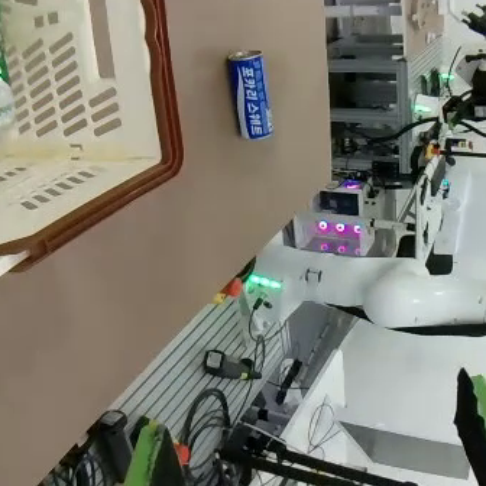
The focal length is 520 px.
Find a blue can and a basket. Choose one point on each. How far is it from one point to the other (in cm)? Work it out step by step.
Blue can: at (246, 93), depth: about 75.7 cm
Basket: at (164, 84), depth: about 33.5 cm
Gap across the image: about 13.9 cm
Depth gap = 75.7 - 33.5 = 42.2 cm
Straight-line distance = sqrt(gap across the image^2 + depth gap^2) = sqrt(13.9^2 + 42.2^2) = 44.4 cm
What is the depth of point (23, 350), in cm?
49.5
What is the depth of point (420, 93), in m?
2.686
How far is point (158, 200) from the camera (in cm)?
66.5
